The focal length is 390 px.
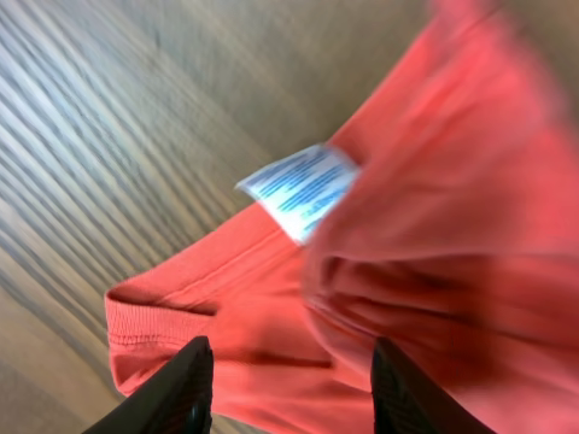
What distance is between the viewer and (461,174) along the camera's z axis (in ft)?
0.433

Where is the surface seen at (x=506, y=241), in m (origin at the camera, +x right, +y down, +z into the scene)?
(0.077, 0.009, 0.138)

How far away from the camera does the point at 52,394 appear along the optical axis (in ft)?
0.661

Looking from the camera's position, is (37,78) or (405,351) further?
(405,351)

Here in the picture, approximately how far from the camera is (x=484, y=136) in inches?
5.03

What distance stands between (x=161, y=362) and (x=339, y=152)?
0.124m

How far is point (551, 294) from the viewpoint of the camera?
14.5 centimetres

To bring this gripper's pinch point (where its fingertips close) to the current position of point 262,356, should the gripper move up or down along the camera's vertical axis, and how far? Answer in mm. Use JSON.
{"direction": "down", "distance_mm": 26}

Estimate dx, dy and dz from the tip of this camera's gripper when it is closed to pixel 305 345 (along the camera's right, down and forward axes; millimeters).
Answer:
(7, 20, 71)

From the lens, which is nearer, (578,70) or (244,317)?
(578,70)

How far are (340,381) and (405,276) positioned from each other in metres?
0.056

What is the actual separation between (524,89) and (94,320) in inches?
7.62

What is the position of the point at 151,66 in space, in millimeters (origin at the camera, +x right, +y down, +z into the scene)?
(-46, -50, 131)

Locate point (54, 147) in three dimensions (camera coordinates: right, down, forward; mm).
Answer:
(-87, -26, 146)

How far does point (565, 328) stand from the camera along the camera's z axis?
149 mm

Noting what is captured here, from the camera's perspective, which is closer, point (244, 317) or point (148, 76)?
point (148, 76)

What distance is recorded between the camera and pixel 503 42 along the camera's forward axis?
11.9cm

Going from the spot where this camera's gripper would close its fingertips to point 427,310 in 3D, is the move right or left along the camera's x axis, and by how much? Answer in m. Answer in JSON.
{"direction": "right", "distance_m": 0.054}

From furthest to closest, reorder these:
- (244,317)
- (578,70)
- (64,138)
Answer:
(244,317) > (64,138) > (578,70)

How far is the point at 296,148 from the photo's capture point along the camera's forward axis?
138 mm

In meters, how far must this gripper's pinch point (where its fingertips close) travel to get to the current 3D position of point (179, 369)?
0.030

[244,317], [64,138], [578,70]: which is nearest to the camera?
[578,70]

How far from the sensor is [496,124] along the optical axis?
0.126 m

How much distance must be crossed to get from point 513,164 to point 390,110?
1.79 inches

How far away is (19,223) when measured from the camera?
161mm

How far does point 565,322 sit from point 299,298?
0.103 metres
